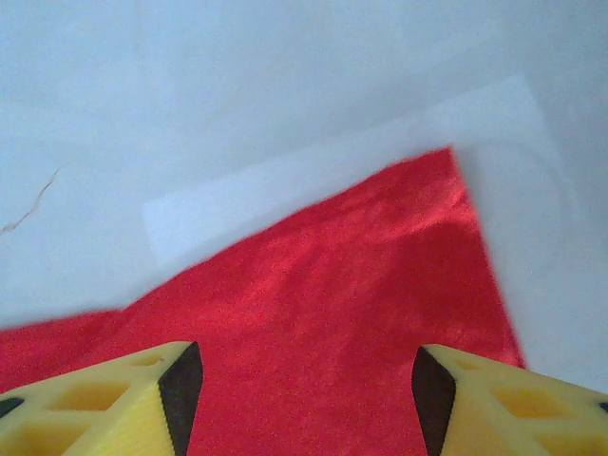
Estimate the camera's range to the point at (361, 149). Reply in plain English.
Answer: Somewhere near 0.127 meters.
distance camera the point at (472, 50)
Reply in plain English.
Answer: Depth: 0.113 meters.
Let me know whether the point at (370, 239) is farther from the camera than 0.052 meters. Write 1 for yes and 0 for no.
Answer: 1
